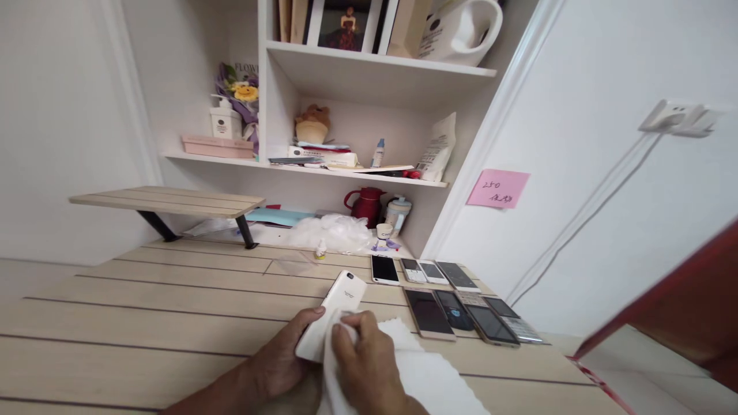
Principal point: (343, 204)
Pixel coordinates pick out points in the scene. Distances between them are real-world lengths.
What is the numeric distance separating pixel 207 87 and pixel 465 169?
886mm

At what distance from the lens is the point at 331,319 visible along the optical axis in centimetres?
27.5

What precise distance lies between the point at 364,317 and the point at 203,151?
2.377 ft

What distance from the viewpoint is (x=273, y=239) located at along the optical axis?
68.1 centimetres

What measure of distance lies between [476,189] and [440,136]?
0.252 metres

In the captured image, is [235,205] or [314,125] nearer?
[235,205]

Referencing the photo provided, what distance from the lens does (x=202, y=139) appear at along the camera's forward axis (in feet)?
1.798

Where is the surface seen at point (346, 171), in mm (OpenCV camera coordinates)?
(10, -131, 551)

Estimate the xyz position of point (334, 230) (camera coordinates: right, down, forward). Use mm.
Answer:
(-32, 134, 693)

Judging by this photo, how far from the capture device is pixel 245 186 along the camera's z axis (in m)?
0.923

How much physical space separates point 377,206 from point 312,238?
1.195 ft

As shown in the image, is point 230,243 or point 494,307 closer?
point 494,307

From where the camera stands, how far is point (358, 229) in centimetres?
71.4

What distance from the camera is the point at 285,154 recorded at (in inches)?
27.58

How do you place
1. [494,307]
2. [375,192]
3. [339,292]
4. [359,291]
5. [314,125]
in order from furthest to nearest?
[375,192]
[314,125]
[494,307]
[359,291]
[339,292]

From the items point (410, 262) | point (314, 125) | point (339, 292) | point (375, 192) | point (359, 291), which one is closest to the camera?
point (339, 292)

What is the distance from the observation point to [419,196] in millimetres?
749

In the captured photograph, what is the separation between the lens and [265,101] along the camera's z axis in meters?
0.463

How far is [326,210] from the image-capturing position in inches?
38.44

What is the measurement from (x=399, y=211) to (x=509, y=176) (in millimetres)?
370

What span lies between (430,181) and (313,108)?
0.598 m

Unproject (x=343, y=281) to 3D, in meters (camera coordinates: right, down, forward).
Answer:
(0.001, 0.175, 0.312)

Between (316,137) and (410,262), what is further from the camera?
(316,137)
